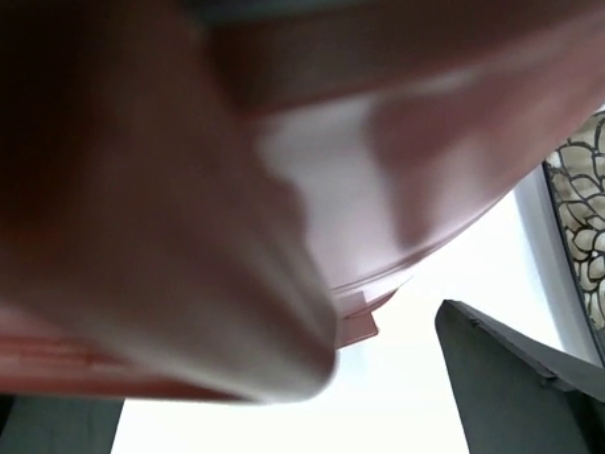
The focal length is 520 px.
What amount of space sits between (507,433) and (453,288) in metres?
0.15

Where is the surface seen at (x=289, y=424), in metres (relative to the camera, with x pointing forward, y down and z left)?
(0.231, 0.090, 0.006)

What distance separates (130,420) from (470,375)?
0.560 ft

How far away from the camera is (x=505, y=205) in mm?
256

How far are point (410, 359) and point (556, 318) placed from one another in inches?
2.86

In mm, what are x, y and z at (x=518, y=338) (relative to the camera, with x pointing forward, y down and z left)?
(110, 24, -47)

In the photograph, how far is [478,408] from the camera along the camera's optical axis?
118 millimetres

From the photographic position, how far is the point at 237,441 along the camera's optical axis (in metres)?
0.23

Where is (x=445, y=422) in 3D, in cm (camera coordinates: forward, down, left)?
(23.0, 8.9, -6.5)

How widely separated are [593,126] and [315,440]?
0.19 metres

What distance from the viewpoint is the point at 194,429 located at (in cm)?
23.1

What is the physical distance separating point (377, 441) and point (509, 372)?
0.471ft

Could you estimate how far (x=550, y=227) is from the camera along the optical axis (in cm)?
25.3

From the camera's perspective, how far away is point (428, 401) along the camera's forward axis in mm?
233

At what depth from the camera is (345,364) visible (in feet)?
0.78

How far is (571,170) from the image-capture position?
0.24 metres

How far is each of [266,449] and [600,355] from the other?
150 millimetres

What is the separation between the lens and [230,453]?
0.748 ft
